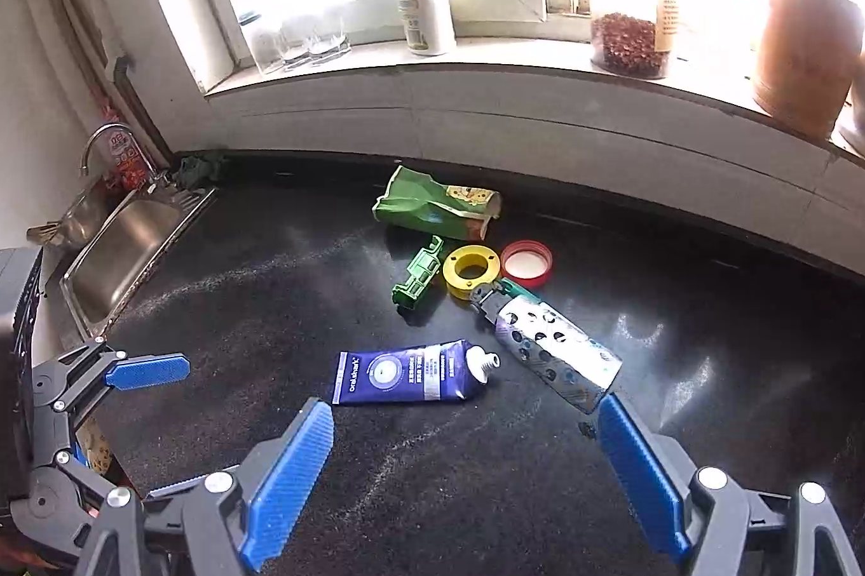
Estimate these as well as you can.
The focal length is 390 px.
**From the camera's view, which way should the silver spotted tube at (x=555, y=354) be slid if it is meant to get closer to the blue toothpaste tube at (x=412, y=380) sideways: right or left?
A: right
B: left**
B

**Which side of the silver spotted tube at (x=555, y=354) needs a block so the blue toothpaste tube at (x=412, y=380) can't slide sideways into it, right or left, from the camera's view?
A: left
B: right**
A

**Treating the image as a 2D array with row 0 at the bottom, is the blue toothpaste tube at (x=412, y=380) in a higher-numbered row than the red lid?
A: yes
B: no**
B

